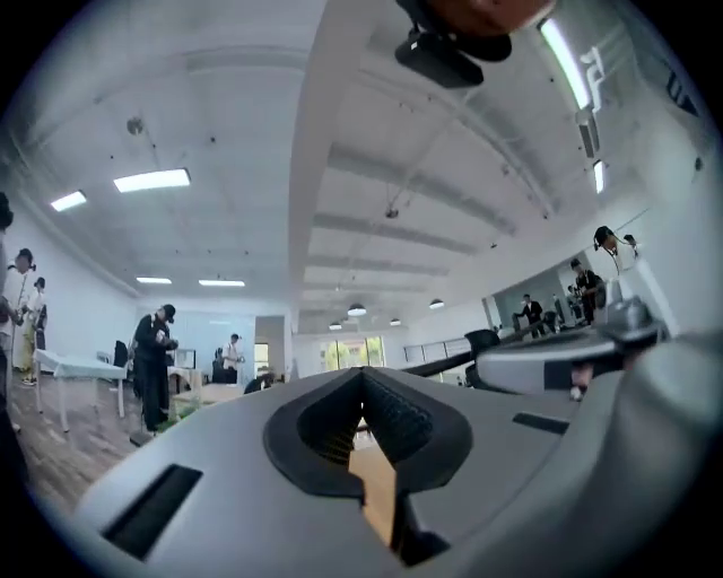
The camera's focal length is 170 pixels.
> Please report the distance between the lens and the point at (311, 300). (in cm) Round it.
701
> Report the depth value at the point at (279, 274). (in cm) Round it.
531
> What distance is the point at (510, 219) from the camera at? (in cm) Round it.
376
